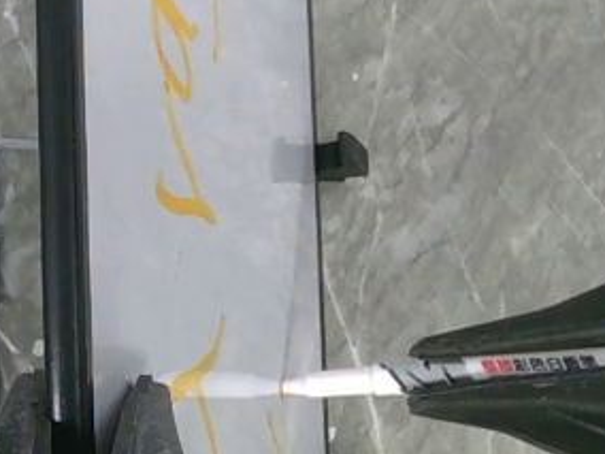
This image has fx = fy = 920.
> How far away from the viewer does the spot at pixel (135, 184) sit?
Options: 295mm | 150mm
150mm
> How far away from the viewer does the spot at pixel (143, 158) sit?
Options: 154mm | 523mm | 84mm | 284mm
154mm
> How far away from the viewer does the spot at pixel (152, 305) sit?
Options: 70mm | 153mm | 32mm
153mm
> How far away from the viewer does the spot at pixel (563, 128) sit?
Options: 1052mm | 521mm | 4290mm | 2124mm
521mm
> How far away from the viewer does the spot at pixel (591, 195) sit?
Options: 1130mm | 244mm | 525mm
525mm
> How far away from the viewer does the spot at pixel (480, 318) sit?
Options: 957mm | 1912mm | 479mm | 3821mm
479mm
